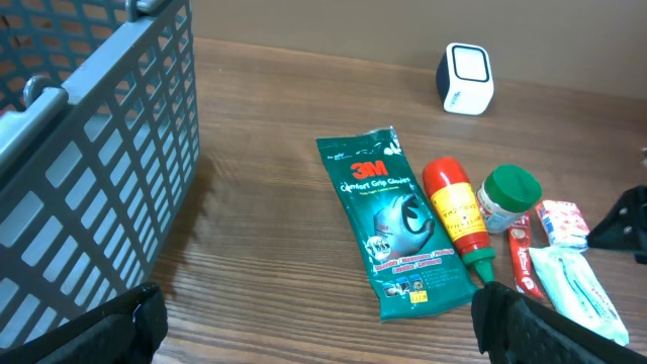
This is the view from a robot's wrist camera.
The side-to-side move that centers the gripper on the green lid at (513,188) is 9.6 inches to the right.
To center on the pack at (421,282), the arm must translate right.
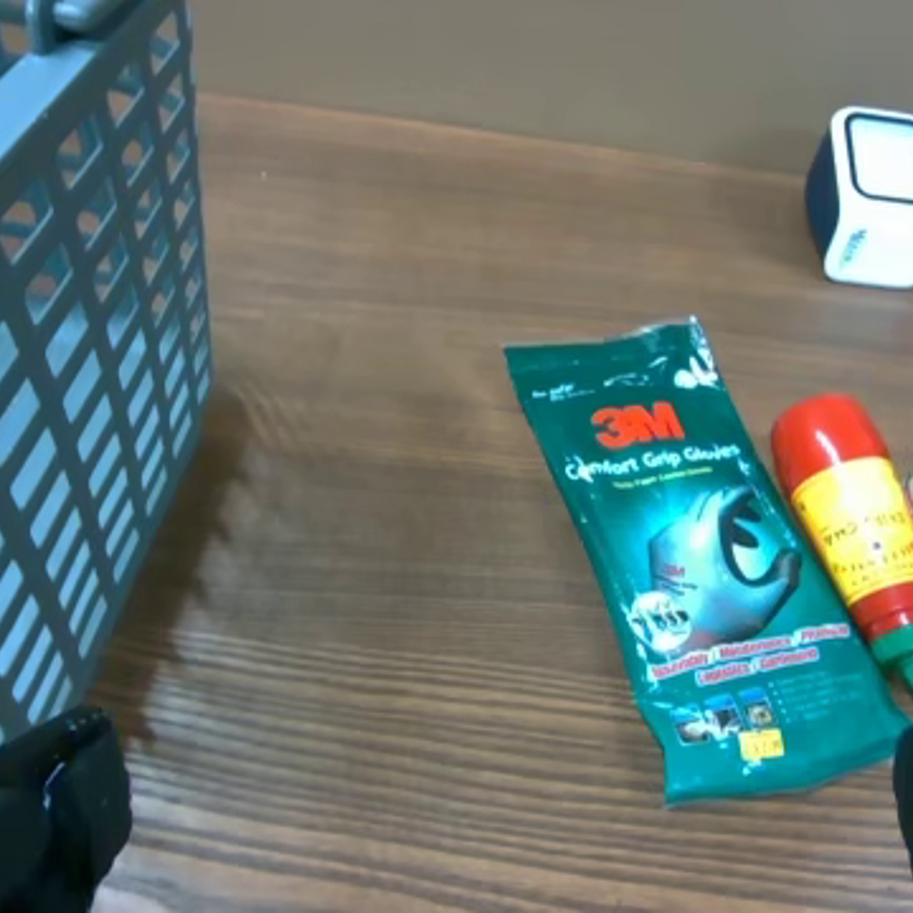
The side-to-side move that centers the gripper on the pack at (772,713) is 4.6 inches to the right.
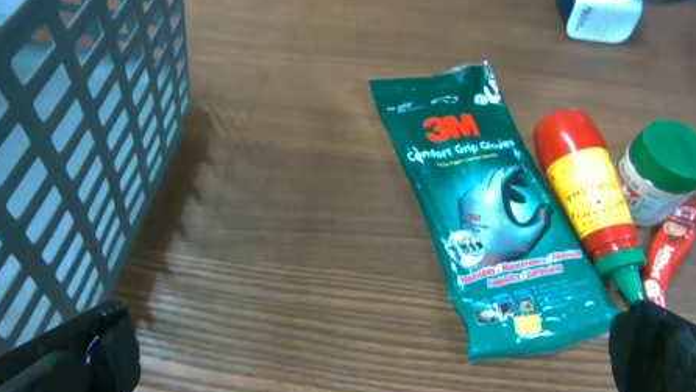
The side-to-side move that centers the gripper on the green lid at (673,155) is 9.6 inches to the right.
